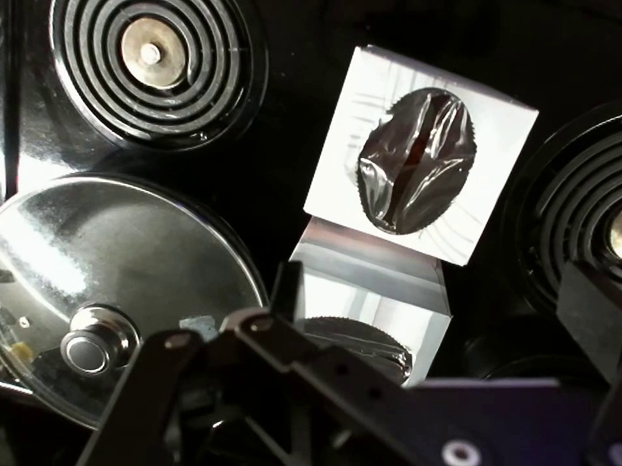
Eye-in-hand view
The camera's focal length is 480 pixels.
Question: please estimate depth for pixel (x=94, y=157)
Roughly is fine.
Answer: Estimated at 452 millimetres.

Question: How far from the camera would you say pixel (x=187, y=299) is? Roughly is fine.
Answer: 426 millimetres, roughly.

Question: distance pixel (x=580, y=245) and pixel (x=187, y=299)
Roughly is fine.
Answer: Around 349 millimetres, point to point.

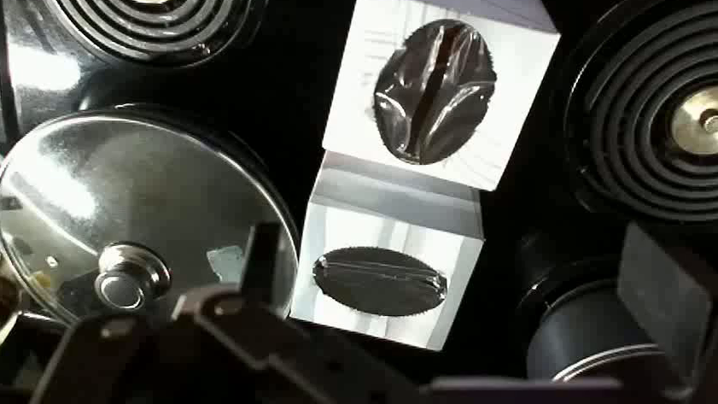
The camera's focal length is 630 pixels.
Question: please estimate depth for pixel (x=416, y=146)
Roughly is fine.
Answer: Estimated at 383 millimetres.

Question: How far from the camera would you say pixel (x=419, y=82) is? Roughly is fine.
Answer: 356 millimetres, roughly.

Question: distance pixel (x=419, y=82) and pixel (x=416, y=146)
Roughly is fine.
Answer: Around 43 millimetres, point to point.

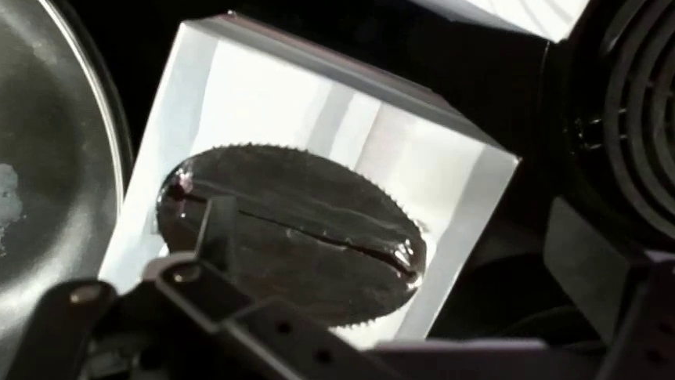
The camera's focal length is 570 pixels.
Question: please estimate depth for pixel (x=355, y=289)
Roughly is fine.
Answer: Estimated at 210 millimetres.

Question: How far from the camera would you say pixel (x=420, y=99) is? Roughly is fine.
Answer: 236 millimetres, roughly.

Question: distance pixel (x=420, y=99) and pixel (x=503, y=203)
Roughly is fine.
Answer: Around 129 millimetres, point to point.

